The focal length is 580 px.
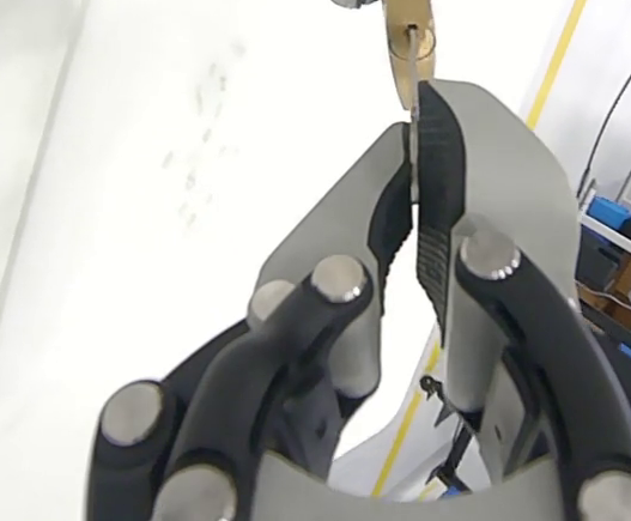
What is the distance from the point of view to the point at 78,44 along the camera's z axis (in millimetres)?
240

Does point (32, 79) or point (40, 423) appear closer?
point (32, 79)

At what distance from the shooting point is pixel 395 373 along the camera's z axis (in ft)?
2.17

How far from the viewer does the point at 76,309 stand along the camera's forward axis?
1.076ft

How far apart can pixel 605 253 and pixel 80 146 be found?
98.03 inches

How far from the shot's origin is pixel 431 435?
349.0 centimetres

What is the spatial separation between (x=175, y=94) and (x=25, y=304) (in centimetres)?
13.0

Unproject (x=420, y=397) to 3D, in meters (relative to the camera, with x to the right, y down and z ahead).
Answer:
(0.552, 0.684, 3.028)

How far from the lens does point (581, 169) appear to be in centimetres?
293.3

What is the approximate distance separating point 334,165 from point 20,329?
7.93 inches

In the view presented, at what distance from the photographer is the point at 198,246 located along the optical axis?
1.153ft

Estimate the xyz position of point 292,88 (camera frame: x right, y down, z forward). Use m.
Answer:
(-0.012, -0.098, 0.320)

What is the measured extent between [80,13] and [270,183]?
0.506 ft

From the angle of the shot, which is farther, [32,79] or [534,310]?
[32,79]

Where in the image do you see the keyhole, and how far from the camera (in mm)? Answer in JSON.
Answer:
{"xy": [418, 36], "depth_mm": 127}

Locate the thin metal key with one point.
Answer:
(407,89)

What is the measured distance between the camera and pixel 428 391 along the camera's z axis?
2.88m

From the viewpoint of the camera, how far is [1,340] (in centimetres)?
31.3

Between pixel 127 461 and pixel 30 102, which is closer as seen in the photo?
pixel 127 461
